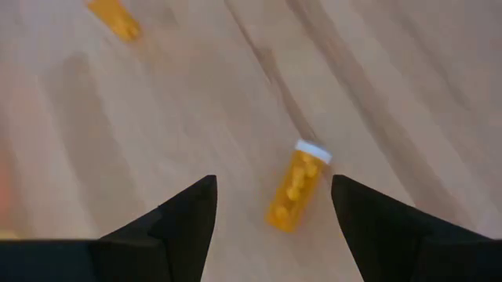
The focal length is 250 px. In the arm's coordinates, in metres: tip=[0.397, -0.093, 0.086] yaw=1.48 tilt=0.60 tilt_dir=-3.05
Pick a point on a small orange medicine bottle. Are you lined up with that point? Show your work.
Small orange medicine bottle: pixel (311, 159)
Spot straight below the gripper: (280, 194)
Offset right in the image ≈ 0.022 m
Offset up in the image ≈ 0.023 m
Image right, in the arm's axes = (cos(yaw), sin(yaw)) = (cos(1.48), sin(1.48)) = (0.091, 0.996)
Image up, in the arm's axes = (-sin(yaw), cos(yaw)) = (-0.996, 0.091)
Move = offset right * image right + offset up * image up = 0.022 * (0.091, 0.996) + 0.023 * (-0.996, 0.091) = (-0.021, 0.024) m
New position = tip + move = (0.397, -0.093) + (-0.021, 0.024) = (0.376, -0.069) m
Length of the move = sqrt((-0.021)^2 + 0.024^2) = 0.032 m
Lined up (within 0.02 m)? 0.032 >= 0.02, so no
